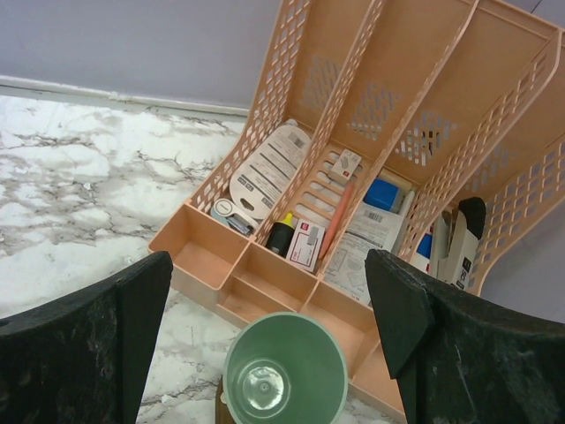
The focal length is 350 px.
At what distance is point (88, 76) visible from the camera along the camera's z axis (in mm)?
526

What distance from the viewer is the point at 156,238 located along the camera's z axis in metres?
0.343

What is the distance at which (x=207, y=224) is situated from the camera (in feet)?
1.225

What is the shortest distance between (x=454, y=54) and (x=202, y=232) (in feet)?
1.113

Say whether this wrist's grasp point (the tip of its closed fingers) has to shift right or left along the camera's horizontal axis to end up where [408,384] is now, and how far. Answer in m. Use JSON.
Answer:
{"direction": "right", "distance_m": 0.044}

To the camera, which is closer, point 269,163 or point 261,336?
point 261,336

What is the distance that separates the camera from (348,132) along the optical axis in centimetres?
52.4

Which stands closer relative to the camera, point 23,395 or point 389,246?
point 23,395

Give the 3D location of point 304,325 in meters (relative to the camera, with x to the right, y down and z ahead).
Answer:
(0.015, 0.086, 0.266)

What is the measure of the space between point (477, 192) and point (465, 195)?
0.050 ft

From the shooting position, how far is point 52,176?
449mm

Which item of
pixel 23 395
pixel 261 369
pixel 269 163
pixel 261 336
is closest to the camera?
pixel 23 395

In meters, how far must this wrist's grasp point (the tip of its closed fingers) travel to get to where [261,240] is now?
0.285

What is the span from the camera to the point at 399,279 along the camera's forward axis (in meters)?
0.109

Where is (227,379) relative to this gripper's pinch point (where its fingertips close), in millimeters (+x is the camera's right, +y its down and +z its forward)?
(-31, 92, 82)

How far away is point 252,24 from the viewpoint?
460 mm

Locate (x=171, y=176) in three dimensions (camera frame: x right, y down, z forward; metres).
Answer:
(-0.156, -0.052, 0.482)

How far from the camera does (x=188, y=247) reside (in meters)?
0.428

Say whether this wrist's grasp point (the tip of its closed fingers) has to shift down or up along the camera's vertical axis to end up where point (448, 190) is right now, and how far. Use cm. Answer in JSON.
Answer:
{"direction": "up", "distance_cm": 4.4}

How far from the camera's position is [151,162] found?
1.602ft

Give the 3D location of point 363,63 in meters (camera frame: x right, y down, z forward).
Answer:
(0.098, -0.186, 0.428)

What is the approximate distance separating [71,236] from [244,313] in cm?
22.8

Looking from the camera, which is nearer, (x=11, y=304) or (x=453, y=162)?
(x=11, y=304)

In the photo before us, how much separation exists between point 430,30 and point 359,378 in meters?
0.386

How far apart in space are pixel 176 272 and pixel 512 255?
0.426 metres

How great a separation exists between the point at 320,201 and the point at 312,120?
0.132 m

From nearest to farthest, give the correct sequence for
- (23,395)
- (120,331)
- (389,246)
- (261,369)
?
(23,395)
(120,331)
(261,369)
(389,246)
